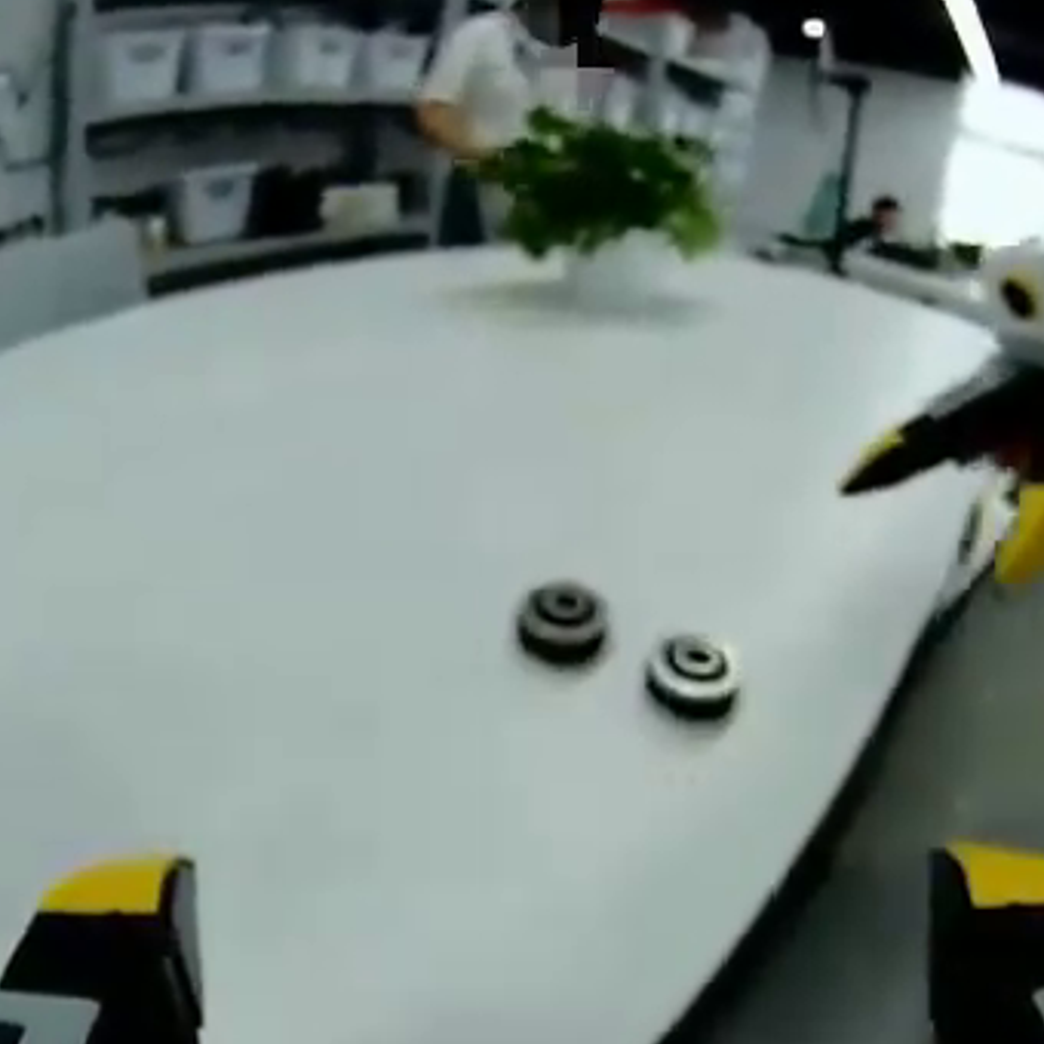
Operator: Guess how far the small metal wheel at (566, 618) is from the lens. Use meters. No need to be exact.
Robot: It's 0.29 m away.
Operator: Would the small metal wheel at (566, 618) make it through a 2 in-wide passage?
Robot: Yes
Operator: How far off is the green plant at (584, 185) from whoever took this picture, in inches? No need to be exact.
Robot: Roughly 31 in from the viewpoint.
